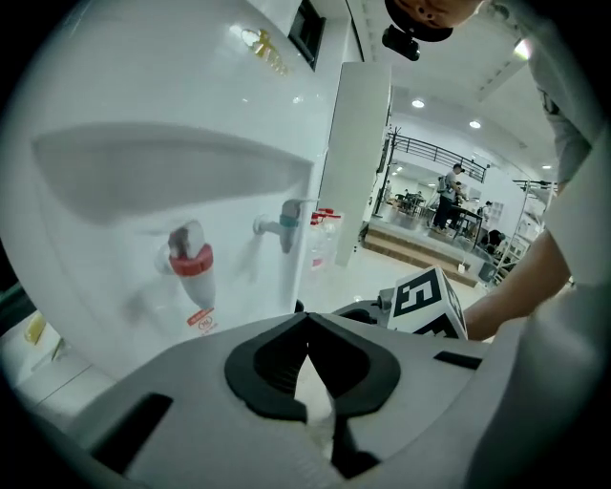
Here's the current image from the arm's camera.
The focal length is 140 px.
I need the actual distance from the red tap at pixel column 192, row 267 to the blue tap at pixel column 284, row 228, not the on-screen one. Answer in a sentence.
Measured in 3D, the distance from the red tap at pixel column 192, row 267 to the blue tap at pixel column 284, row 228 is 10.4 centimeters.
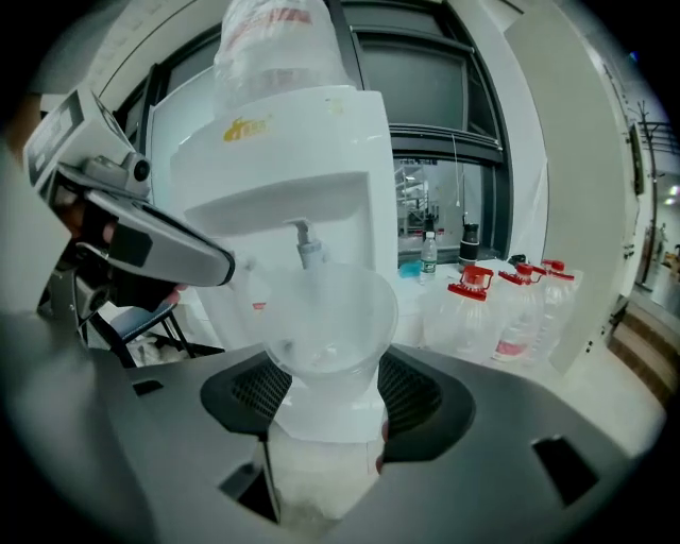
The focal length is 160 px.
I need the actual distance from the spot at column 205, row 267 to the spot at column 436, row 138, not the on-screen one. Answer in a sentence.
Measured in 3D, the distance from the spot at column 205, row 267 to the spot at column 436, row 138 is 102.6 centimeters.
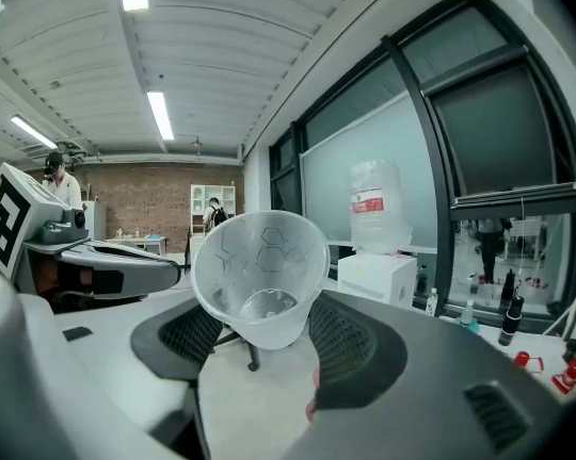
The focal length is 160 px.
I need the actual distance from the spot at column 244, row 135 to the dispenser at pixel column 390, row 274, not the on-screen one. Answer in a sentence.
Measured in 3D, the distance from the spot at column 244, row 135 to the dispenser at pixel column 390, row 274 is 340.9 centimeters.
